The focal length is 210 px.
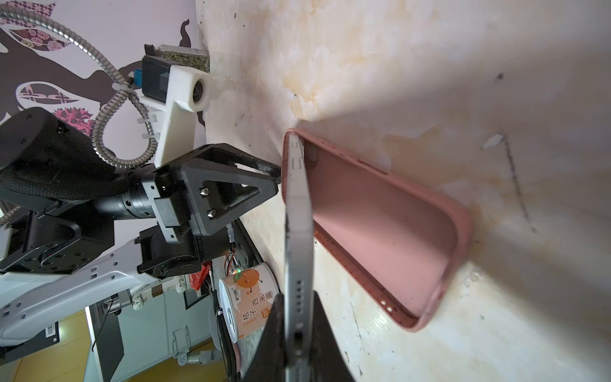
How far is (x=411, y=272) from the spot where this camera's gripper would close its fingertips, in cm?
6.7

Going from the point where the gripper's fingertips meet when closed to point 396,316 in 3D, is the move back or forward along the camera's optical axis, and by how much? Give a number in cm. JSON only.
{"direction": "forward", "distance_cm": 2.6}

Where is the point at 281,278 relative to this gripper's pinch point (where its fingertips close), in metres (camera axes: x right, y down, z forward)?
(-0.018, 0.066, 0.182)

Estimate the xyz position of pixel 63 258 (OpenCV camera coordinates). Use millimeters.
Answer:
(-236, 74, 216)

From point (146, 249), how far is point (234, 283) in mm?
183

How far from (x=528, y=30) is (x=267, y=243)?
0.29 meters

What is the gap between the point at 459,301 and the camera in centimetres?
9.9

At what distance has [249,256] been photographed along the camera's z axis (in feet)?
1.16

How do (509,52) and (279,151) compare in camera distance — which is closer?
(509,52)

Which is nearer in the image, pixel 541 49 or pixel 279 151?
pixel 541 49

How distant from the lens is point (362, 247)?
144 mm

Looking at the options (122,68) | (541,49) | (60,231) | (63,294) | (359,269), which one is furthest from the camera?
(122,68)

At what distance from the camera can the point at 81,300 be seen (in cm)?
32.3

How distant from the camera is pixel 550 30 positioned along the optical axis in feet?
0.22

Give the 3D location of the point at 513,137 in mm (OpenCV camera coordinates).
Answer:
(77, -15, 76)

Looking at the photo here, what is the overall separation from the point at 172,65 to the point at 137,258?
306 millimetres

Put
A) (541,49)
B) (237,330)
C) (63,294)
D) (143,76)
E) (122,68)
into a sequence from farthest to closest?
1. (122,68)
2. (63,294)
3. (237,330)
4. (143,76)
5. (541,49)

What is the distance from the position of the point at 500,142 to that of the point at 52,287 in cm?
53.0

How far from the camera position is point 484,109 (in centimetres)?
8.2

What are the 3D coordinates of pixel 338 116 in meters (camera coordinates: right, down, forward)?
(0.029, -0.042, 0.147)

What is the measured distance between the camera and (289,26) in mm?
181

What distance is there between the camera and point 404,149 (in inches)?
4.37

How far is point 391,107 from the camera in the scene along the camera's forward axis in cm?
11.4

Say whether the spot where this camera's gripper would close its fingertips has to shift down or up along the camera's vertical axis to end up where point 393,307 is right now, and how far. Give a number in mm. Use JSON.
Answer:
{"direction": "down", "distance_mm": 18}

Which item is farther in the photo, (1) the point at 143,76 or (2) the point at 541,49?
(1) the point at 143,76

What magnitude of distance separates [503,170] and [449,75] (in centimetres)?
4.1

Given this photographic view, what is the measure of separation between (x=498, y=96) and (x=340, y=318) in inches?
6.89
